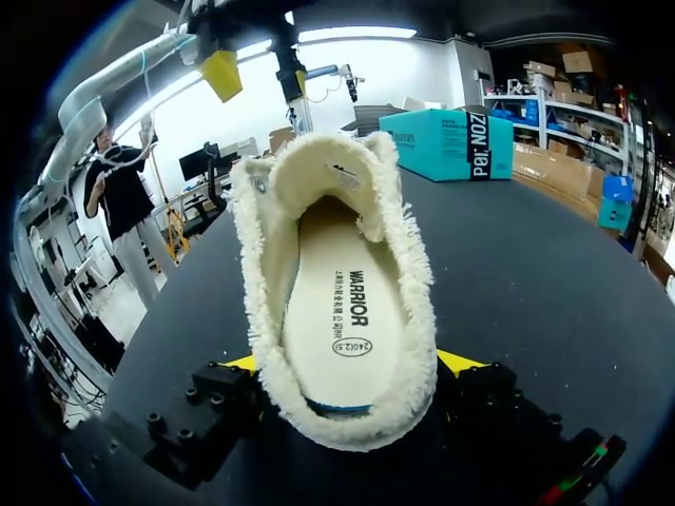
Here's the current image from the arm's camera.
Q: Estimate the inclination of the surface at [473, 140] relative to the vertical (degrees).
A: 1°
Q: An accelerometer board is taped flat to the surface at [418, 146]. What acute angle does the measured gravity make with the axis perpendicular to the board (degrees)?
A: 89°
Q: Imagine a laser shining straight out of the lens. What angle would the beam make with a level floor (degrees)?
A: 31°
